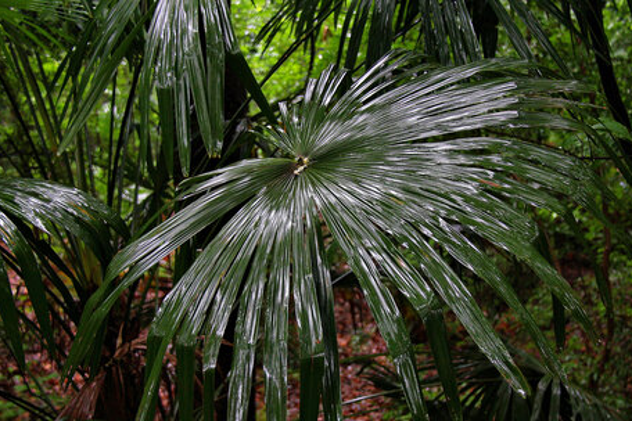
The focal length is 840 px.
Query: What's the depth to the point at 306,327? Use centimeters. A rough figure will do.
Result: approx. 112 cm
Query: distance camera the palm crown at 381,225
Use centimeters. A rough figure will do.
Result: approx. 118 cm
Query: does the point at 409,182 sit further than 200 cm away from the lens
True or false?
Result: false
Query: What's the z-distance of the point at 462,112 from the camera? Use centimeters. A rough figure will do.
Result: approx. 135 cm
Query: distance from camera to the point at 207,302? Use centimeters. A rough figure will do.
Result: approx. 118 cm
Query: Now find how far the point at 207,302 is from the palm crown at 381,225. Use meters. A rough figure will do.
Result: approx. 0.27 m
